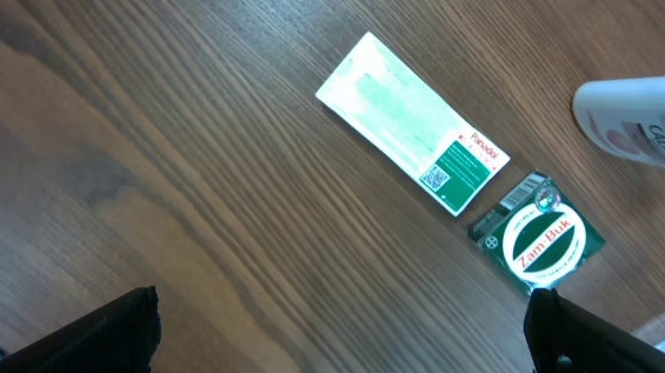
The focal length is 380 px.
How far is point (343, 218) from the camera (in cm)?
27.5
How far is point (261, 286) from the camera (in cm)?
28.6
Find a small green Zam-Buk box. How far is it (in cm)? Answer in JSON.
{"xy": [536, 235], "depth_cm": 24.9}
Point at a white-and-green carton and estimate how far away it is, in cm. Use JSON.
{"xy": [373, 91], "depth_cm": 23.3}
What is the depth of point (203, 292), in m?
0.288
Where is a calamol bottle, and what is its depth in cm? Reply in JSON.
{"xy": [647, 118], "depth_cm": 18.9}
